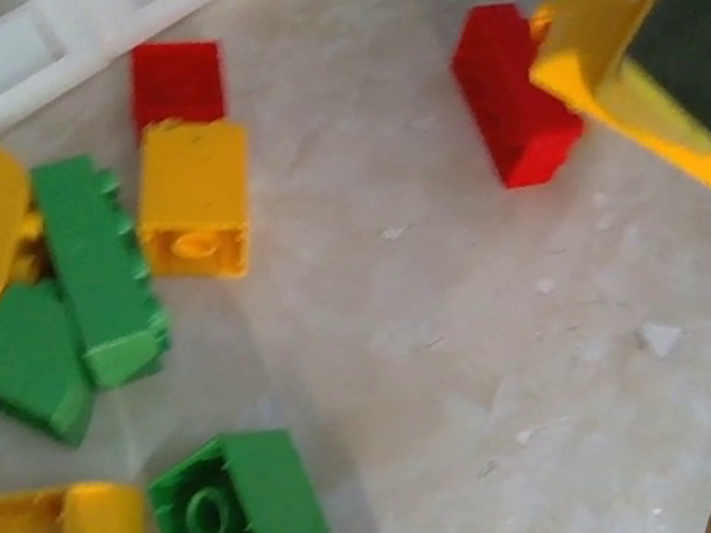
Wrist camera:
Operator: If you number the objects in this photo along a horizontal line so that the yellow lego at (x=195, y=230) gets a larger number than the red lego at (x=532, y=131), do you start counting from the right or left?
Robot: right
Operator: If the photo is cropped starting at the lower edge, would the green brick at (x=236, y=507) be removed before the red lego at (x=532, y=131)?
Robot: yes
Operator: If the yellow lego at (x=195, y=230) slid straight toward the gripper, which way would it move across this image, right or left?
Robot: right
Operator: Splitting the image with a vertical line between the red lego at (x=532, y=131) and the green brick at (x=236, y=507), is the red lego at (x=532, y=131) in the left or right part?
Robot: right
